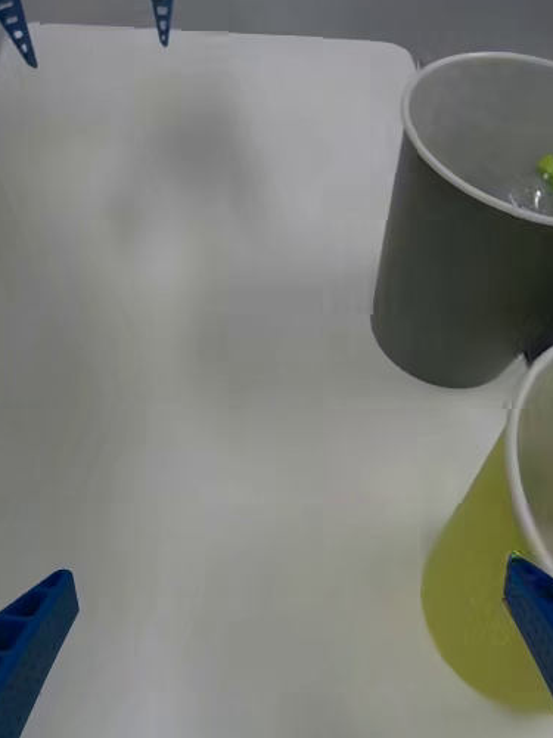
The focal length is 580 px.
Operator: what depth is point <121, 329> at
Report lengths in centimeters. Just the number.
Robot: 58.2
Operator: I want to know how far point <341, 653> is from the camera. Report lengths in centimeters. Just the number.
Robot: 42.5
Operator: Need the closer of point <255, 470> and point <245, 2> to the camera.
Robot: point <255, 470>
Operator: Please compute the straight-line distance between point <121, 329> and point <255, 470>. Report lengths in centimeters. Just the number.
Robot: 19.9
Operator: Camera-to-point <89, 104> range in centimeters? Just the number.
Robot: 79.3
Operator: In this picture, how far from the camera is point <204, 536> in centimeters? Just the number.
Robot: 46.9
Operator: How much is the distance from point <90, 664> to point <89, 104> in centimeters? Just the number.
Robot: 69.1
